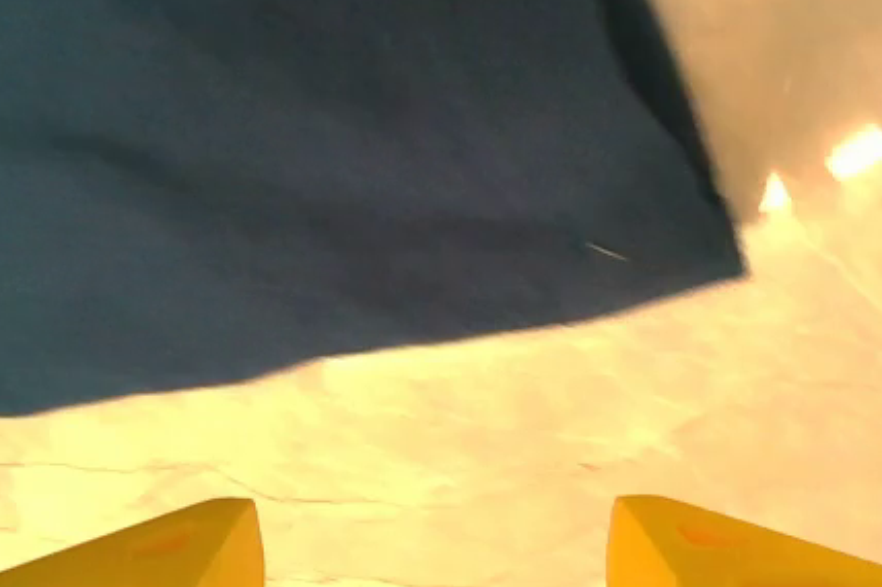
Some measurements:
### Fingertips to the navy t-shirt seen at (184, 46), what's the distance? Reply in plain English.
Estimated at 3.0 inches.

